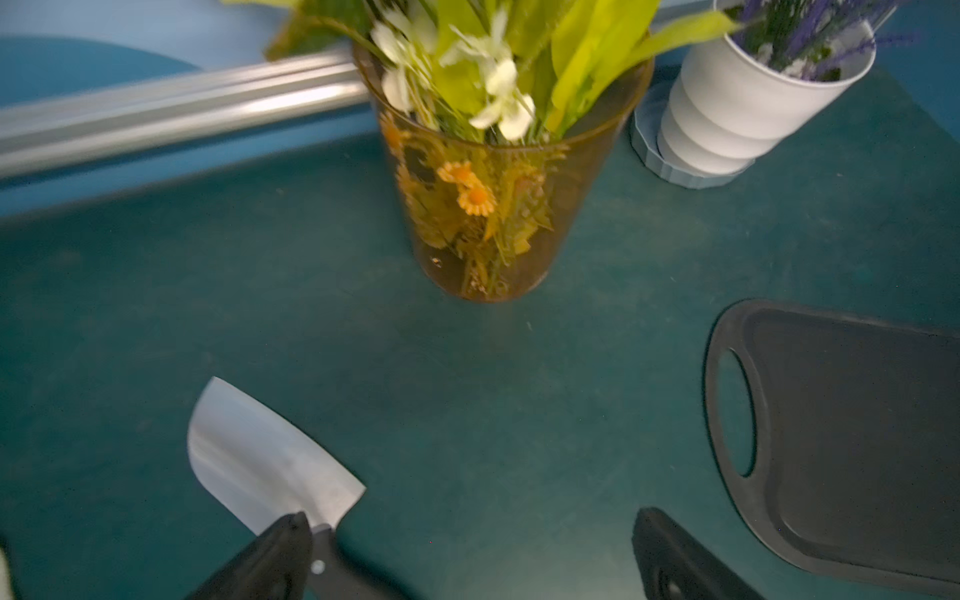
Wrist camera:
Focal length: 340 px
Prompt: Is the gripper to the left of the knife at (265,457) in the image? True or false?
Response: False

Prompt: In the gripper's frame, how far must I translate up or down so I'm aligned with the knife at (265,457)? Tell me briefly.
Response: It's 110 mm down.

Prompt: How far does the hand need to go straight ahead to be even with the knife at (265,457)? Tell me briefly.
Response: About 119 mm, forward only.

